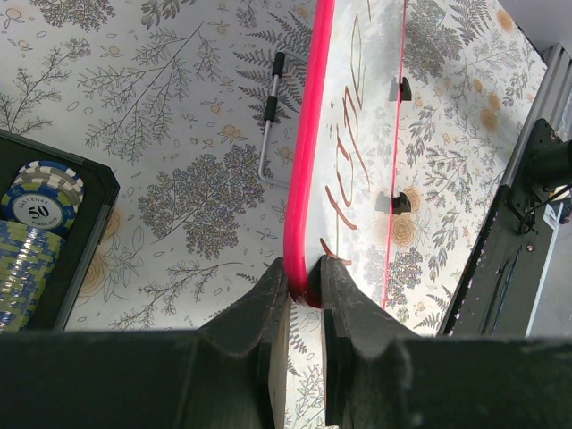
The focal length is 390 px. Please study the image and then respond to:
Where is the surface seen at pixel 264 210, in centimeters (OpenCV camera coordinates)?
(-1.9, -0.4, 37.6)

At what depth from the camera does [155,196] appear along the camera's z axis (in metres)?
0.34

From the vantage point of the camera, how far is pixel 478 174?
52.2cm

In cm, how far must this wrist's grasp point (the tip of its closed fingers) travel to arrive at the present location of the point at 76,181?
19.2

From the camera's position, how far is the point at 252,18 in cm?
41.4

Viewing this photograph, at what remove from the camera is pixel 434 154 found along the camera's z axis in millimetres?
492

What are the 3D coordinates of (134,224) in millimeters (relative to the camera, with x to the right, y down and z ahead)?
(-124, 9, 325)

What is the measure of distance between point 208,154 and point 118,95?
8.9 cm

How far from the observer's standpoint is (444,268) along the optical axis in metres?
0.46

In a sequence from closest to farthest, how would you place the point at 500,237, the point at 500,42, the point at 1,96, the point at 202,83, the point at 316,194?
the point at 316,194
the point at 1,96
the point at 202,83
the point at 500,237
the point at 500,42

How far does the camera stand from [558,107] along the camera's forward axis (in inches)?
25.62

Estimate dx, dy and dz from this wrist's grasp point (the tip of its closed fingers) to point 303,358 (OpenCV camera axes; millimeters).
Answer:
(7, 116, 213)

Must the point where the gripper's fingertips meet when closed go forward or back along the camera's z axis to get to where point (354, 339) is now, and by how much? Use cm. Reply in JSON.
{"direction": "back", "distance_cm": 7.8}

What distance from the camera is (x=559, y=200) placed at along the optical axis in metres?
0.59

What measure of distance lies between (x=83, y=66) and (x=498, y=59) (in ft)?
1.96

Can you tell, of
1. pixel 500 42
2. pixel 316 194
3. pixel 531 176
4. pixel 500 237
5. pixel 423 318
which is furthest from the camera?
pixel 500 42

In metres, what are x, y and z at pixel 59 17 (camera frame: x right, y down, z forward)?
(-0.188, -0.164, 0.335)

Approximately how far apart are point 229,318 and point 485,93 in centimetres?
61.4

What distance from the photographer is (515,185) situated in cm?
53.9

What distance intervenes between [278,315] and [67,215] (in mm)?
222

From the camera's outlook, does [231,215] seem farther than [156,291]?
Yes

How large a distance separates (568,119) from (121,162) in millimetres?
744

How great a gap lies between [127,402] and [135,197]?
1.052 ft

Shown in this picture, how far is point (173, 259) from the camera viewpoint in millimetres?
332

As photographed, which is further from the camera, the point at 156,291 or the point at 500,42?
the point at 500,42

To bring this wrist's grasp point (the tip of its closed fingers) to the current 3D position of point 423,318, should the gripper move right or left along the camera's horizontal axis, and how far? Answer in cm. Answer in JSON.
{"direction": "right", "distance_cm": 14.9}
